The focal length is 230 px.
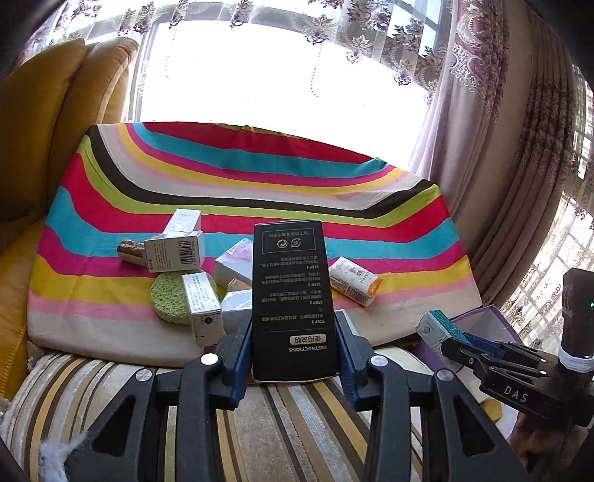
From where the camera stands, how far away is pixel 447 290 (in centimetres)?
38.9

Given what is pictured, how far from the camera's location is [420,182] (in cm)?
56.5

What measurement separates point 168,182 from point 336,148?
1.742 feet

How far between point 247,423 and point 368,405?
107 millimetres

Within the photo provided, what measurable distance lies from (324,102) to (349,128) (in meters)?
0.13

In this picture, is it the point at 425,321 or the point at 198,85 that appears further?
the point at 198,85

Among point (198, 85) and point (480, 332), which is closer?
point (480, 332)

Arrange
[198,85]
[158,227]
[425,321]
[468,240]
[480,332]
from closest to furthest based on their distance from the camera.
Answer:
[425,321] → [158,227] → [480,332] → [198,85] → [468,240]

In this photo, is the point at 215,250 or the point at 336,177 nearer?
the point at 215,250

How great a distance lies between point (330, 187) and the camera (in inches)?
26.68

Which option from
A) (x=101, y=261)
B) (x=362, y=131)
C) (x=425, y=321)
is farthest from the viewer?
(x=362, y=131)

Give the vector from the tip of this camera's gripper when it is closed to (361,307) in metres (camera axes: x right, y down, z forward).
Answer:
(0.092, 0.034, 0.165)

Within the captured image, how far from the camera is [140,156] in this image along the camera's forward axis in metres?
0.42

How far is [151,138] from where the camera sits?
0.48 metres

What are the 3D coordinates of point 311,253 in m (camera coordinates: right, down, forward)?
(0.009, -0.001, 0.116)

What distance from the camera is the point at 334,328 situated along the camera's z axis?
98 mm

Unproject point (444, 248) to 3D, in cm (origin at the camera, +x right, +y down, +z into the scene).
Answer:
(37.7, -2.1, 48.0)

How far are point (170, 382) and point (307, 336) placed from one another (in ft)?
0.20

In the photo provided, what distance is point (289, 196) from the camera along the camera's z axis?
0.57m

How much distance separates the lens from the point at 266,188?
576 mm

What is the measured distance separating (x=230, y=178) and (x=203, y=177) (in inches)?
2.98

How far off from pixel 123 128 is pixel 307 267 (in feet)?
1.82

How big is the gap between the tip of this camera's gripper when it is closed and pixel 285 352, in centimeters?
3.7

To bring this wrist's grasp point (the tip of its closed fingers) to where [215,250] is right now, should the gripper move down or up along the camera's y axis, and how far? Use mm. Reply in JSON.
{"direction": "up", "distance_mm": 43}

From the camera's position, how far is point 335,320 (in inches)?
3.96

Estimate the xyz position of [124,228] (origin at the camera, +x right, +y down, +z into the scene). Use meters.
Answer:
(-0.279, -0.046, 0.304)

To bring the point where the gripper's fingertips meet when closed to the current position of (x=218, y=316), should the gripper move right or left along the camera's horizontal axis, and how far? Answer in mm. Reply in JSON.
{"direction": "left", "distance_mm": 54}
